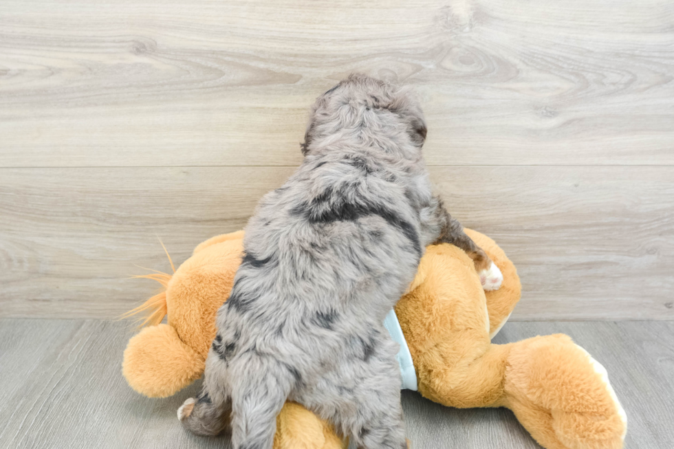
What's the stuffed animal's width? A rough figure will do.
Around 0.20 meters.
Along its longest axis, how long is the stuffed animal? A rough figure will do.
Around 0.44 meters.
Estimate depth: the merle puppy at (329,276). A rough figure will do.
Around 0.46 meters.
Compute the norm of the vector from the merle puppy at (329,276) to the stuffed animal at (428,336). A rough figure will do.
Around 0.13 meters.
